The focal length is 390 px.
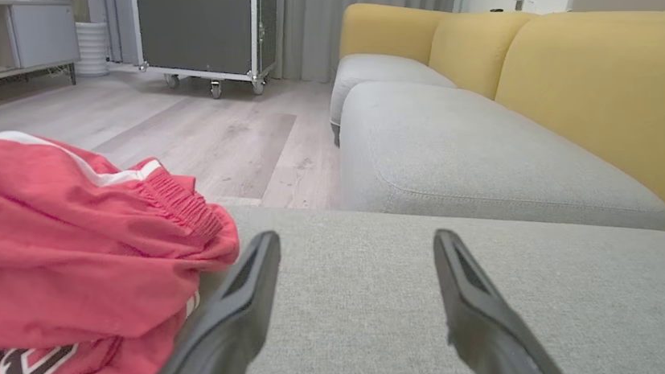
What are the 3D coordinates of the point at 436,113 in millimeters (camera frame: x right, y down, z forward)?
(262, -184, 992)

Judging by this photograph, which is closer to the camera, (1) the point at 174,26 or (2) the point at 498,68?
(2) the point at 498,68

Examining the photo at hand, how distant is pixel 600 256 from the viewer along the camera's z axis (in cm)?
36.9

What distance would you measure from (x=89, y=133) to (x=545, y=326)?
194.8 centimetres

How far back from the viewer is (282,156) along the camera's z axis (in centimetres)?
168.3

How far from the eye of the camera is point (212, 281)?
0.953 feet

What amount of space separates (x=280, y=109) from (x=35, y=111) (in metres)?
1.23

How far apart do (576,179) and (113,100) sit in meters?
2.41

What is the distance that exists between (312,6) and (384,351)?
3541 mm

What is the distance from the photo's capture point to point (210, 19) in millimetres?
2396

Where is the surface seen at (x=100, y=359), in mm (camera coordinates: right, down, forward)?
(-120, 89, 202)

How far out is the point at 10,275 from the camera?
195mm

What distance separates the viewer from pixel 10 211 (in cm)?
19.1

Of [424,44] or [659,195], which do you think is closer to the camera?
[659,195]

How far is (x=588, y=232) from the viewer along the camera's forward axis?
43.7 cm

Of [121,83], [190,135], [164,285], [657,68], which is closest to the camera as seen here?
[164,285]

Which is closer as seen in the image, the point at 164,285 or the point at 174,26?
the point at 164,285

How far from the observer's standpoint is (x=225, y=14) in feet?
7.82

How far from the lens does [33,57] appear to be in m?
2.21

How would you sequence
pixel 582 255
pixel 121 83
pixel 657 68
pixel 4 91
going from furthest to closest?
pixel 121 83, pixel 4 91, pixel 657 68, pixel 582 255

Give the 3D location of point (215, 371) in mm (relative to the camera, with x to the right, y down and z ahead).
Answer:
(-20, 31, 65)

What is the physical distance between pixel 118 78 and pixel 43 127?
1.25m

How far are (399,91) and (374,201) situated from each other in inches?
27.78
